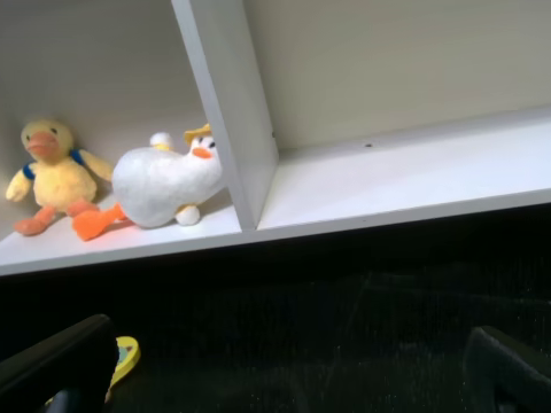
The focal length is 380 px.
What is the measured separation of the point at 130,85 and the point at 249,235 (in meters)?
0.248

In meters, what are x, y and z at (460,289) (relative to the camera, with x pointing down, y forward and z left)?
(0.073, 0.320, -0.163)

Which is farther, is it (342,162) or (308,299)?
(342,162)

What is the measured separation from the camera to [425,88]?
1.432 feet

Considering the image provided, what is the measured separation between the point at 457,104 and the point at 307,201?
24.3cm

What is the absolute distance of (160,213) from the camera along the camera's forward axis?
35.4 centimetres

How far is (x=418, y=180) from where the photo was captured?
1.092 feet

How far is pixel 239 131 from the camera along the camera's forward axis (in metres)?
0.315

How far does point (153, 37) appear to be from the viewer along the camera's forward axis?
41.6 centimetres

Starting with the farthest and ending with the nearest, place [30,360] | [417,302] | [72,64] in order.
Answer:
[72,64] → [417,302] → [30,360]

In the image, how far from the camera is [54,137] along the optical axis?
440mm

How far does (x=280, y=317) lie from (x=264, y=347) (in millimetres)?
34

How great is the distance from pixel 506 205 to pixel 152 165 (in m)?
0.298

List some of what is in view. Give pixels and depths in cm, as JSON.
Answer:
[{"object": "yellow plush", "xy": [48, 172], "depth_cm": 43.8}, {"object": "white divider", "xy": [230, 115], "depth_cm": 29.7}]

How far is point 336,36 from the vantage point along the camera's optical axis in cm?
41.9

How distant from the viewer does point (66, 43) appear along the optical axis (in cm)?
42.7

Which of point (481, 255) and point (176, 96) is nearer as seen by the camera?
point (481, 255)

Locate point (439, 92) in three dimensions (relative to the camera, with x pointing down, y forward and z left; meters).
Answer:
(-0.136, 0.436, -0.194)
